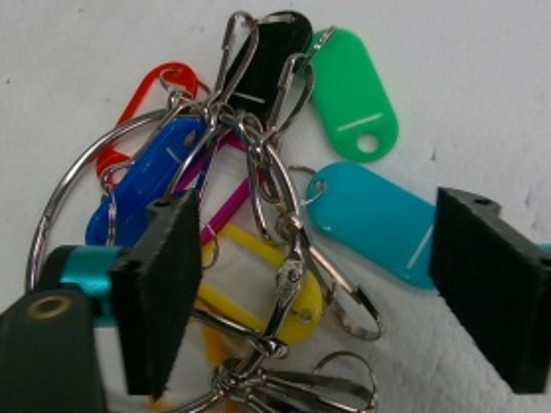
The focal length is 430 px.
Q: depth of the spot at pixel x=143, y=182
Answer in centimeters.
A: 11.4 centimeters
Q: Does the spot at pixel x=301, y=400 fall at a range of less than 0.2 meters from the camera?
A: yes
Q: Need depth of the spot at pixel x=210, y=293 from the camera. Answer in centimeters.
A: 11.9 centimeters
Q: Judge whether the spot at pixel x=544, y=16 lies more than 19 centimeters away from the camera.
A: no
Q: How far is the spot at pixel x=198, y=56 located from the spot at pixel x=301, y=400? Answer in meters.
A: 0.114 meters
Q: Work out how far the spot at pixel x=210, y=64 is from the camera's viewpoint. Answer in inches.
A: 5.8 inches
